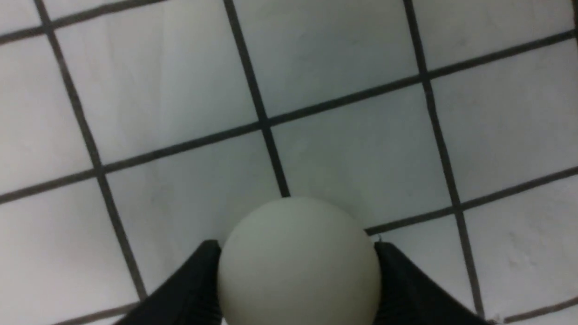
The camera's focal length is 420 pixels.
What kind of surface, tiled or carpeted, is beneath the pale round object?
Tiled
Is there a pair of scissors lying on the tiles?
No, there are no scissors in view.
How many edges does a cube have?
A cube has twelve edges.
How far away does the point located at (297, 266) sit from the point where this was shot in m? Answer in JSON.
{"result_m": 0.096}
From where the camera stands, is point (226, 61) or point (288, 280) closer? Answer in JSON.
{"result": "point (288, 280)"}
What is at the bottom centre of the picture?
It is a smooth, pale round object, with dark gripper parts on either side.
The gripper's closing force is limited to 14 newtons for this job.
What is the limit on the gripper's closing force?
14 newtons
